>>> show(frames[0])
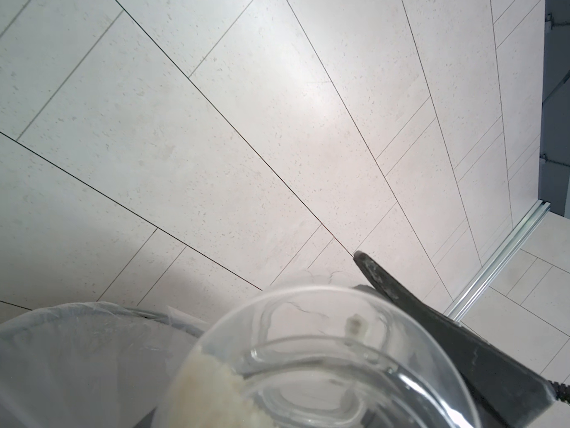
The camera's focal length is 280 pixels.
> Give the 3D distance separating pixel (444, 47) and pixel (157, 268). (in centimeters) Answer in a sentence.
That's roughly 47.3 cm.
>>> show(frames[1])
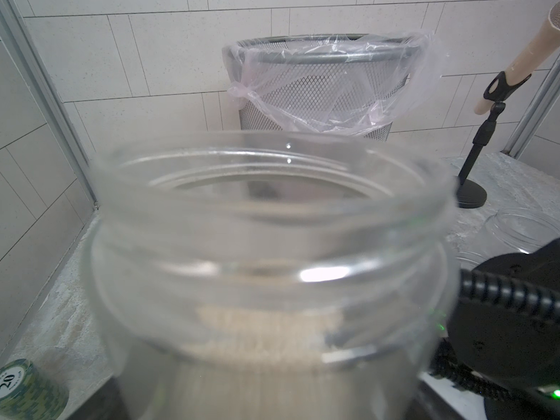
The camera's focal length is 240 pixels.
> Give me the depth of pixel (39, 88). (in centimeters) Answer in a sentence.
The depth is 42.2 cm.
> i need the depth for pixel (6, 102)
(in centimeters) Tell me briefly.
36.3 cm, roughly.
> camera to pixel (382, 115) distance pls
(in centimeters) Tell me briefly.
About 29.8 cm.
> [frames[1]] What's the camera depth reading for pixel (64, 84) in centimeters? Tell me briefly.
49.4 cm or so.
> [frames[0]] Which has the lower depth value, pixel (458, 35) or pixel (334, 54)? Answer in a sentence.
Pixel (334, 54) is in front.
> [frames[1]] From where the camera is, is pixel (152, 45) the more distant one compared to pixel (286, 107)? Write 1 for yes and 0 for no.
1
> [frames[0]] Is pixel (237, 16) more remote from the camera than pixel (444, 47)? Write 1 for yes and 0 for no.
0
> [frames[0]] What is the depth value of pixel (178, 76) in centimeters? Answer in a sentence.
I'd estimate 29.2 cm.
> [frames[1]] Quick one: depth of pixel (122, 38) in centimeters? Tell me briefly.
About 48.8 cm.
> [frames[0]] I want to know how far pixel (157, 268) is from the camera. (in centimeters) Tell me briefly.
Roughly 34.7 cm from the viewpoint.
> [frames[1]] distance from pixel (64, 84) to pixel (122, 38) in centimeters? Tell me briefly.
About 15.8 cm.
